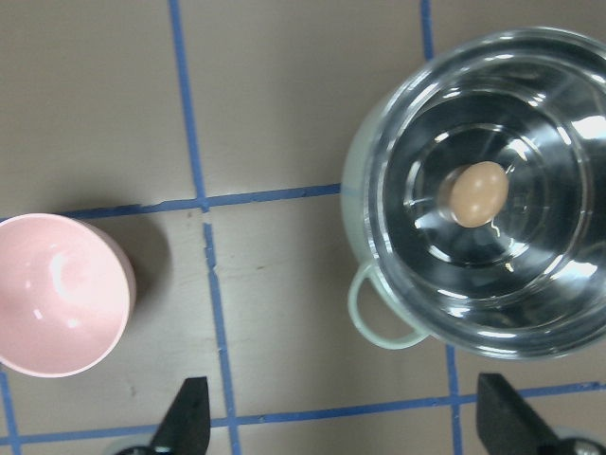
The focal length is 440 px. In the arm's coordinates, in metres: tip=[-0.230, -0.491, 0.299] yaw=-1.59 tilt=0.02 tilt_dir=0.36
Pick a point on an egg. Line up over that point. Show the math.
Egg: pixel (478, 193)
Going straight down, the gripper lands at: (319, 257)
Error right in the picture ≈ 0.137 m
Error up in the picture ≈ 0.066 m
Picture right, in the arm's axes = (cos(yaw), sin(yaw)) = (cos(-1.59), sin(-1.59)) = (-0.019, -1.000)
Picture up, in the arm's axes = (-sin(yaw), cos(yaw)) = (1.000, -0.019)
Move = error right × picture right + error up × picture up = 0.137 × (-0.019, -1.000) + 0.066 × (1.000, -0.019) = (0.063, -0.138) m
Target = tip + move = (-0.230, -0.491) + (0.063, -0.138) = (-0.167, -0.629) m
Length of the move = √(0.063² + (-0.138)²) = 0.152 m
Lined up before moving (within 0.02 m)? 0.152 ≥ 0.02, so no
